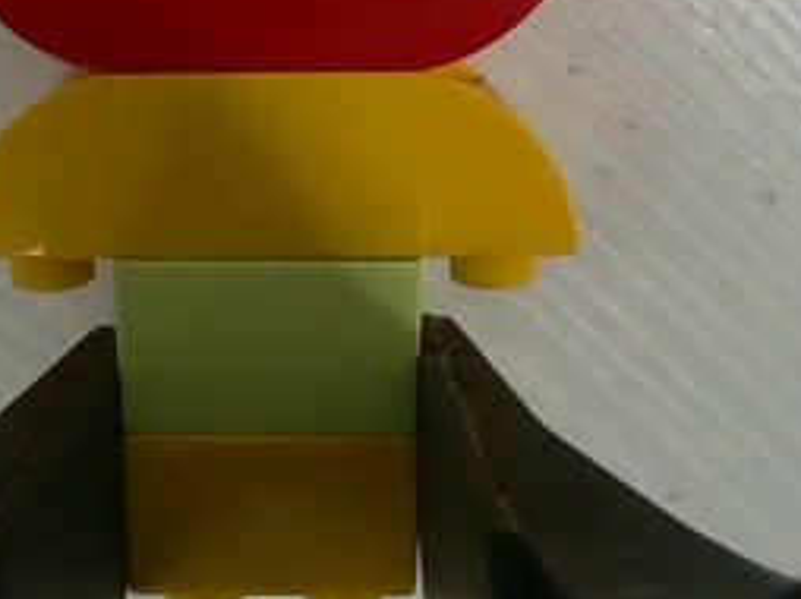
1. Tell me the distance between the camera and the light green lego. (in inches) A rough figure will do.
5 inches
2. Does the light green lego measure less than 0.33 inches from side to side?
no
